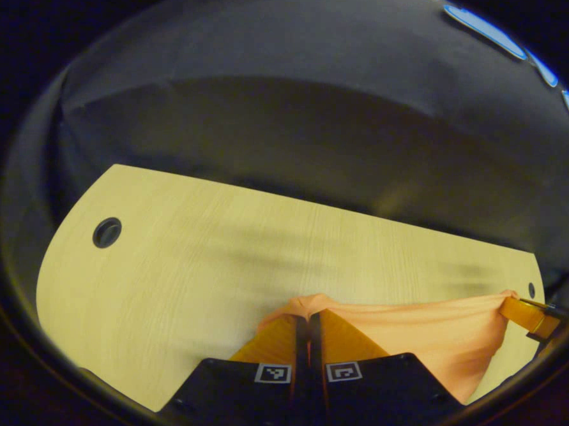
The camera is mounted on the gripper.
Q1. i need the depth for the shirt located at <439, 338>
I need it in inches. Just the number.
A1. 5.7

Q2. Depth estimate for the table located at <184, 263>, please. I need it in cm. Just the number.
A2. 21.8

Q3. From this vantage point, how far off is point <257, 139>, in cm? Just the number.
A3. 23.4

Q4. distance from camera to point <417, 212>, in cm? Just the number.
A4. 27.2

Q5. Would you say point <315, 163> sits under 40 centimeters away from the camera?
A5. Yes.

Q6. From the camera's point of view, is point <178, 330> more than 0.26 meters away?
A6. No.

